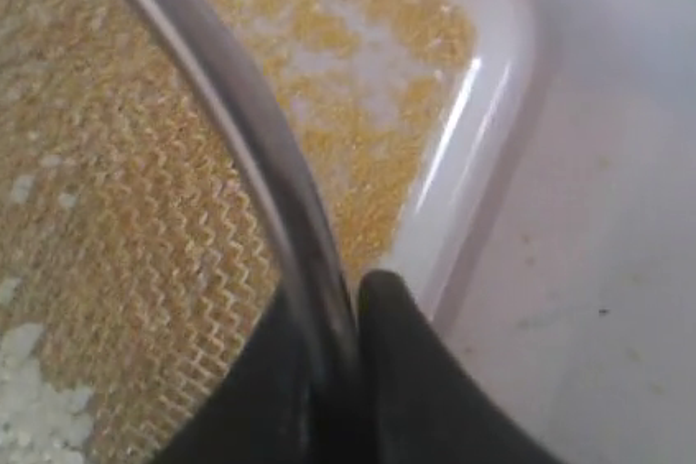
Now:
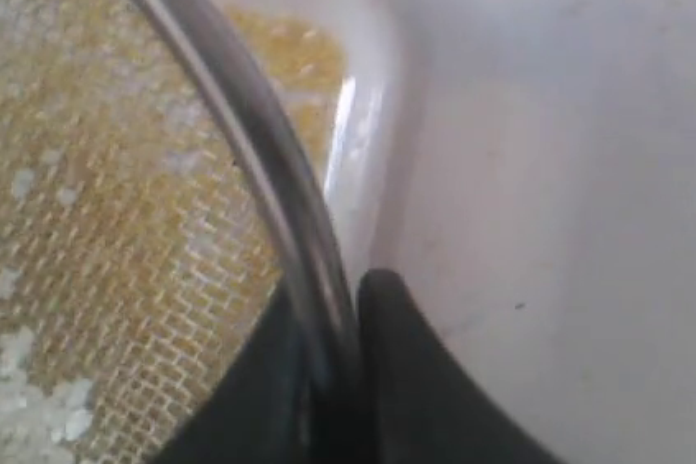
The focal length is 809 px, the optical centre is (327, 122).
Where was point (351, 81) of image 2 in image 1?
[477, 63]
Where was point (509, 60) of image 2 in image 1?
[638, 68]
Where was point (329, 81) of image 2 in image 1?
[455, 59]
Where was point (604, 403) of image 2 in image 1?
[668, 420]
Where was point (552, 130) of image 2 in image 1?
[667, 145]
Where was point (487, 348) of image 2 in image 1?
[562, 346]
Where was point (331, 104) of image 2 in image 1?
[453, 81]
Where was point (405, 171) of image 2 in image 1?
[513, 160]
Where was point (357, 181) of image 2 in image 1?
[466, 161]
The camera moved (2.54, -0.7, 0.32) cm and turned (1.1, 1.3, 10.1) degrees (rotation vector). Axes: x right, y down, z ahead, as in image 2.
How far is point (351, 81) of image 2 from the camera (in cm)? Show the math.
Match in image 1: (477, 63)
Lens distortion: small
Without the rotation = (477, 63) rotated by (-1.1, -1.3, -10.1) degrees = (447, 55)
Parallax in x = 447 - 351 = 96 px
Pixels from centre = 447 - 327 = 120 px
Depth = (focal length * move right - pixels from centre * move ahead) / parallax = (809 * 2.54 - 120 * 0.32) / 96 = (2054.86 - 38.4) / 96 = 2016.46 / 96 = 21.0 cm
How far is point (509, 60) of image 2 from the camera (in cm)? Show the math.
Match in image 1: (638, 68)
Lens distortion: small
Without the rotation = (638, 68) rotated by (-1.1, -1.3, -10.1) degrees = (604, 32)
Parallax in x = 604 - 509 = 95 px
Pixels from centre = 604 - 327 = 277 px
Depth = (focal length * move right - pixels from centre * move ahead) / parallax = (809 * 2.54 - 277 * 0.32) / 95 = (2054.86 - 88.64) / 95 = 1966.22 / 95 = 20.7 cm
